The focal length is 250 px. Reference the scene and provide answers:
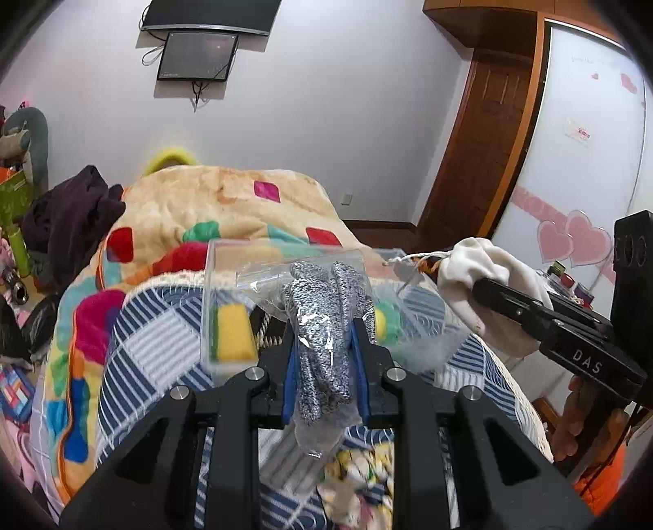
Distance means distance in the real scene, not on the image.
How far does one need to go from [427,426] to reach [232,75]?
5.035 feet

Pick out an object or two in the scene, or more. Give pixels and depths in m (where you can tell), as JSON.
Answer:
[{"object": "colourful fleece blanket", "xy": [229, 208], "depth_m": 0.596}, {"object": "wooden door", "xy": [482, 135], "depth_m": 1.582}, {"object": "clear plastic box", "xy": [229, 294]}]

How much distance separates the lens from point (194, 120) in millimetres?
1072

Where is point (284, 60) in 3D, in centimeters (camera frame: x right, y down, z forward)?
(-24.6, -116.4, 107.7)

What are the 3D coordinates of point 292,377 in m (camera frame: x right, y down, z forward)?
(-0.012, 0.040, 0.082)

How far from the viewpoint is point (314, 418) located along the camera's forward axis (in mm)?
89

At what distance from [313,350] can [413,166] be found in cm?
225.5

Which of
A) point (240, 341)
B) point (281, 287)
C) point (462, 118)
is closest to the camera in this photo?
point (281, 287)

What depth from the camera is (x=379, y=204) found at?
6.910 feet

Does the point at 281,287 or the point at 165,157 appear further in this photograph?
the point at 165,157

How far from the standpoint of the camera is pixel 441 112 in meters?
1.77

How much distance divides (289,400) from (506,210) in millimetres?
1406

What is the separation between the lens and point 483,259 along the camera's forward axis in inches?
5.43

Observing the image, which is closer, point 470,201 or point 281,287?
point 281,287

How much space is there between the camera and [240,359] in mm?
153

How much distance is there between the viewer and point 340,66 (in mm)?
1229

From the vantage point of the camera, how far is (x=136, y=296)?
238mm

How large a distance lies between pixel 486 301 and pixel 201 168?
2.580ft
